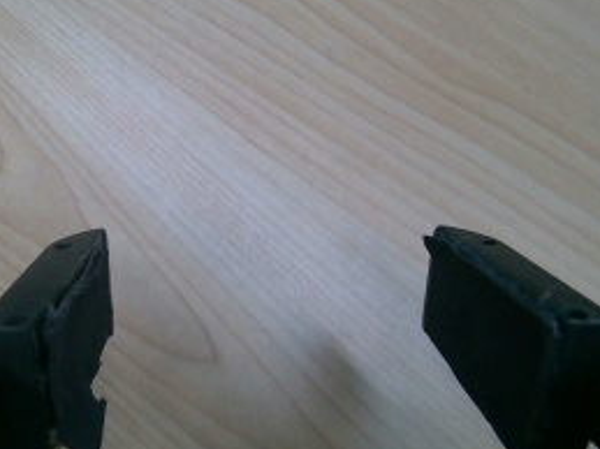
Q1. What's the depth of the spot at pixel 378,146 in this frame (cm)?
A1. It's 16 cm away.

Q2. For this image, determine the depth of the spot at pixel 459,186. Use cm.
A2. It's roughly 16 cm from the lens.

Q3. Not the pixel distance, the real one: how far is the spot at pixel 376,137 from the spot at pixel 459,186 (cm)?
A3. 3 cm or so.

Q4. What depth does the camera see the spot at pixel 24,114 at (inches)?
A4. It's 6 in away.

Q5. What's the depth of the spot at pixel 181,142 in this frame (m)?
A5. Maybe 0.15 m.

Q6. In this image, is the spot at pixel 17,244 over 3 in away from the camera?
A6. yes

